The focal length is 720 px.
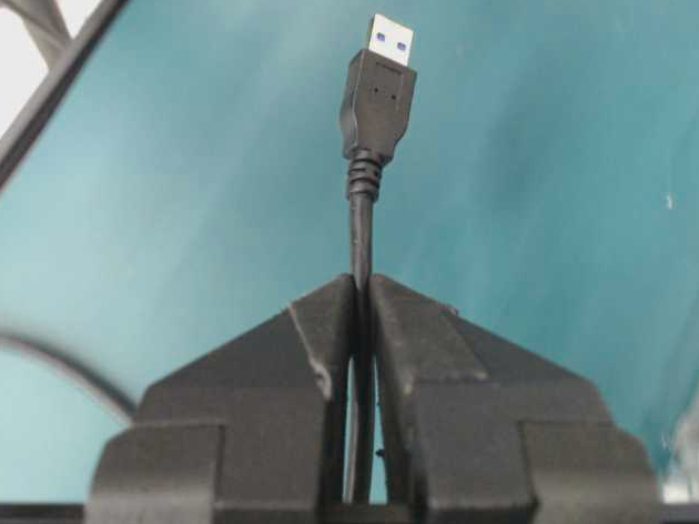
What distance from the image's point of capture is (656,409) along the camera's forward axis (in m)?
0.22

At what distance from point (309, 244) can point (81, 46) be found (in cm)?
11.0

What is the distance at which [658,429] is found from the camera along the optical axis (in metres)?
0.22

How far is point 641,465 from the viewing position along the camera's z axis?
0.08 metres

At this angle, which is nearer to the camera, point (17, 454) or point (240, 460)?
point (240, 460)

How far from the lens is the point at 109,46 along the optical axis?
25.6 centimetres

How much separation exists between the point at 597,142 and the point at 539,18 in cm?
4.9

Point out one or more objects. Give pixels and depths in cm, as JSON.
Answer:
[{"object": "USB plug", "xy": [377, 96], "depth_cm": 14.7}]

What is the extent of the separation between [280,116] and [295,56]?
0.02m

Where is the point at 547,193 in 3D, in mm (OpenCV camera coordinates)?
(64, -22, 235)

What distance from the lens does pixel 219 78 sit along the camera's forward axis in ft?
0.83

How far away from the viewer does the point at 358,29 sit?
0.26 metres

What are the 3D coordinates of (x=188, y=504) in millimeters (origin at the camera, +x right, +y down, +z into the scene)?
(-17, 26, 77)

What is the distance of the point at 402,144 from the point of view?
24.2 cm

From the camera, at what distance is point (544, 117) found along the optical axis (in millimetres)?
242

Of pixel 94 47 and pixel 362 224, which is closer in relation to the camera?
pixel 362 224

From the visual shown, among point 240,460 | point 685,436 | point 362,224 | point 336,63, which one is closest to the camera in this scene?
point 240,460
